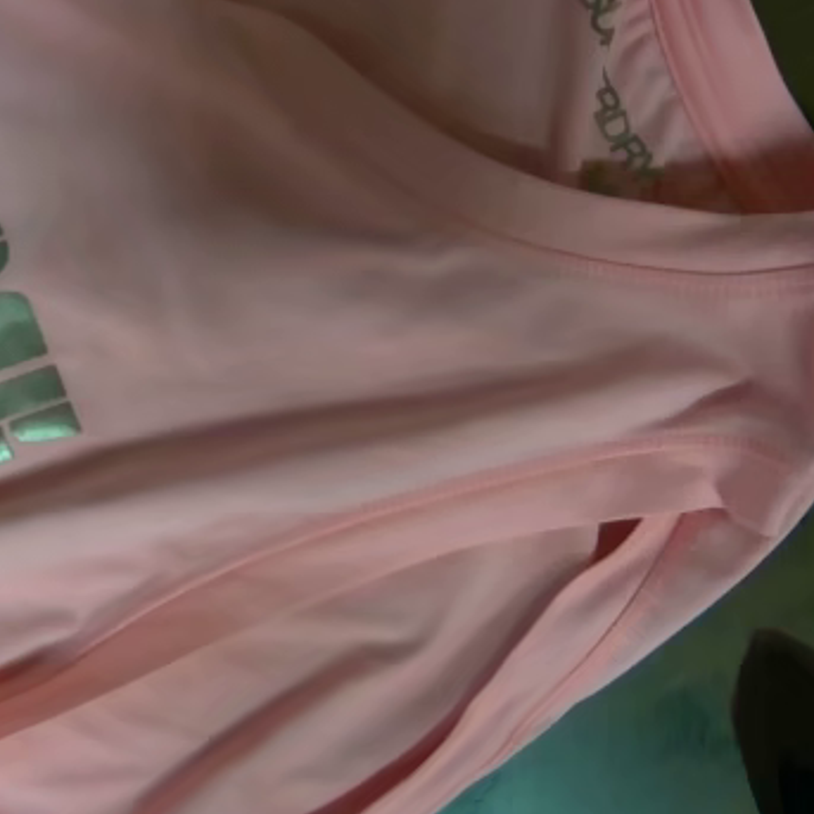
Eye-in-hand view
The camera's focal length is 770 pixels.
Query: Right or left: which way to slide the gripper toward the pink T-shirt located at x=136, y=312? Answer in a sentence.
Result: From the hand's current position, the pink T-shirt located at x=136, y=312 is to the left.
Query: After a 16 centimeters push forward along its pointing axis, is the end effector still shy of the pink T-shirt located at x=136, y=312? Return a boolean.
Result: False
